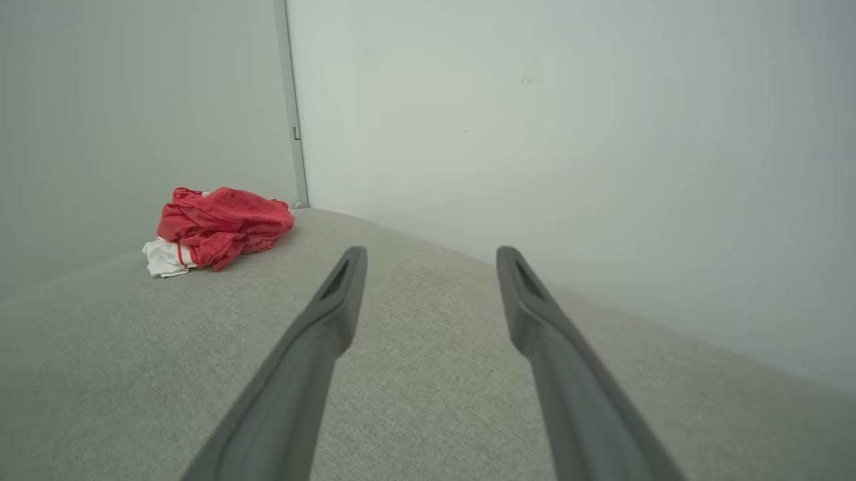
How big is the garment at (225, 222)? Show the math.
Actual size ≈ 10.6 cm
Opposite edges: (215, 269), (234, 189)
Size in the image = √((234 - 215)² + (269 - 189)²) = 82 px
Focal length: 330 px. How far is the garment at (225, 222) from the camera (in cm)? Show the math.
Distance from the camera = focal length × actual size / size in the image = 330 × 10.6 / 82 = 42.7 cm
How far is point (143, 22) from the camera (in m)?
0.581
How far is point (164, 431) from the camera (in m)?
0.220
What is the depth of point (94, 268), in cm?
41.7
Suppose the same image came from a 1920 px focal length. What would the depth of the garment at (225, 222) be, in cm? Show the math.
Distance from the camera = focal length × actual size / size in the image = 1920 × 10.6 / 82 = 248.2 cm
